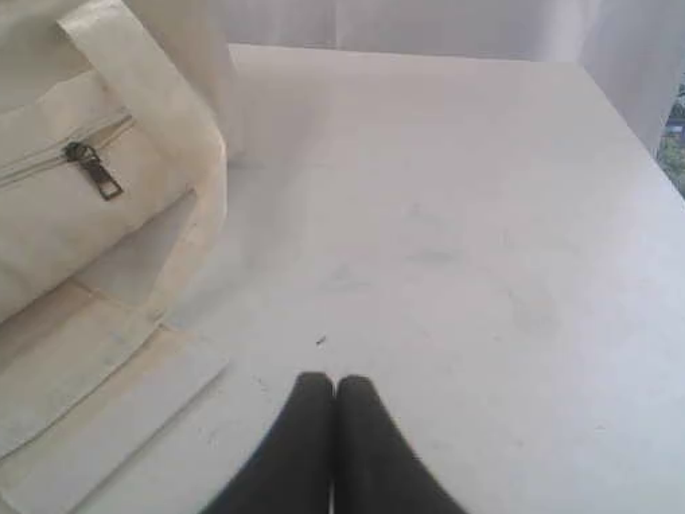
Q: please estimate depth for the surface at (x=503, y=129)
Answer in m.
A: 0.559 m
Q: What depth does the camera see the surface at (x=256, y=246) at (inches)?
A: 16.2 in
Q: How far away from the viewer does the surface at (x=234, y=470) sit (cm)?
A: 28.6 cm
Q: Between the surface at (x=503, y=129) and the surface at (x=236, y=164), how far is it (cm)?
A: 22.9 cm
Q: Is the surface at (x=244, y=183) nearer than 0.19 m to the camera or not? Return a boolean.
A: False
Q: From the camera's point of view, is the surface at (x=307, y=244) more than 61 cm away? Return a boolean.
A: False
